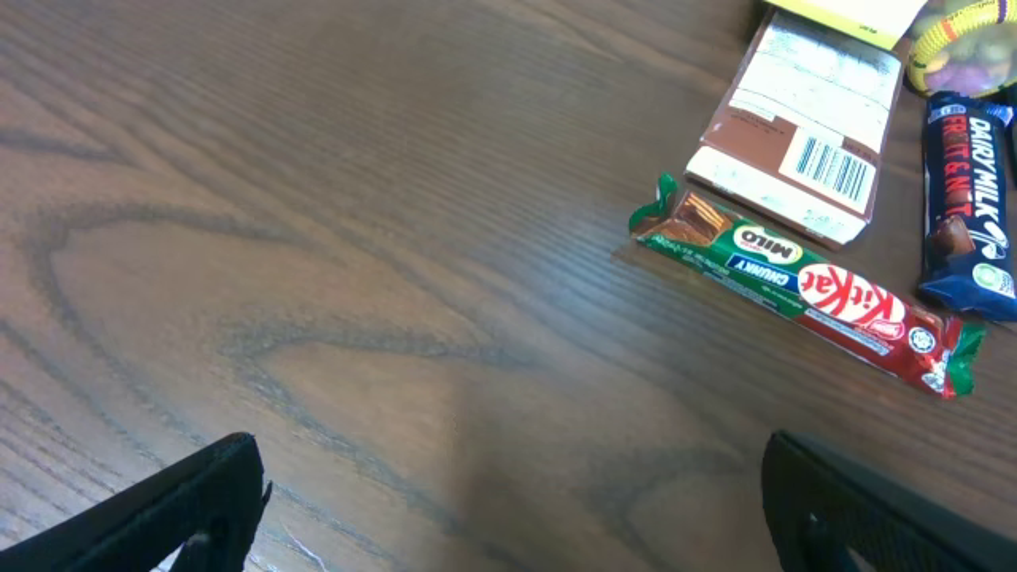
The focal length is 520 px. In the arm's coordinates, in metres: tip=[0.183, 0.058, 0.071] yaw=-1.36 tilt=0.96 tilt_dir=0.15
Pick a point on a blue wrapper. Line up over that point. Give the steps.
Blue wrapper: at (970, 278)
Where the gripper would land: (480, 519)
Error right in the picture ≈ 0.195 m
Error up in the picture ≈ 0.090 m
Picture right, in the arm's axes = (cos(yaw), sin(yaw)) = (cos(-1.36), sin(-1.36)) = (0.209, -0.978)
Picture up, in the arm's axes = (-sin(yaw), cos(yaw)) = (0.978, 0.209)
Move = error right · picture right + error up · picture up = 0.195 · (0.209, -0.978) + 0.090 · (0.978, 0.209) = (0.129, -0.172) m
New position = tip + move = (0.183, 0.058) + (0.129, -0.172) = (0.312, -0.114) m
Length of the move = √(0.129² + (-0.172)²) = 0.215 m
Already lined up (within 0.02 m)? 0.215 ≥ 0.02, so no
